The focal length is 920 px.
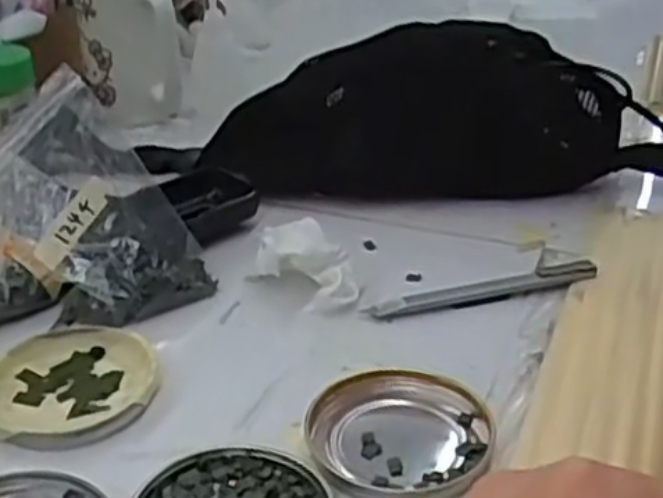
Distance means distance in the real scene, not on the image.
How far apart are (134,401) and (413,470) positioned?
0.422 feet

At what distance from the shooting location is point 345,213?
593mm

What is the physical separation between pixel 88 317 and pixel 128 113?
0.279 metres

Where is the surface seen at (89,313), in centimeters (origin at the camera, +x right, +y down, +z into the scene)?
(-12.5, 3.3, 47.3)

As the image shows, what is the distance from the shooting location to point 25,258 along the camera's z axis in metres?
0.479

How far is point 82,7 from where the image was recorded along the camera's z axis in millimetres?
681

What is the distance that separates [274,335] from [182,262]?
0.066 meters

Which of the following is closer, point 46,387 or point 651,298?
point 46,387

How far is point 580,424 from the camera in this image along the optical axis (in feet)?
1.341

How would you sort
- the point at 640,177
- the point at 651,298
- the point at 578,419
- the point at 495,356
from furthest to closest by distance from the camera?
1. the point at 640,177
2. the point at 651,298
3. the point at 495,356
4. the point at 578,419

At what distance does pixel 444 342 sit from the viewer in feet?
1.528

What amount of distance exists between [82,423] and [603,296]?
274 millimetres

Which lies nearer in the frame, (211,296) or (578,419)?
(578,419)

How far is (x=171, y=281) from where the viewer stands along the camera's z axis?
1.602 feet

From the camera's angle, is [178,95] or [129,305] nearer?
[129,305]

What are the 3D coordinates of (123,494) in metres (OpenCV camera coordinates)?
(-0.086, 0.101, 0.374)

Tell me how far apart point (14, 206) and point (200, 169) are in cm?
14.5

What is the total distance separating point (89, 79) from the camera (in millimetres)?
714

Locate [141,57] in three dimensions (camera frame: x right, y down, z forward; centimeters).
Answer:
(-14.1, -14.1, 67.8)

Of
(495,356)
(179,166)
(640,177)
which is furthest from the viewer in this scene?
(179,166)

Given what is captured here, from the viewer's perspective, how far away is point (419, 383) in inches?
16.82

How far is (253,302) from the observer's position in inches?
19.62

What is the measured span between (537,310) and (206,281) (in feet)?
0.587
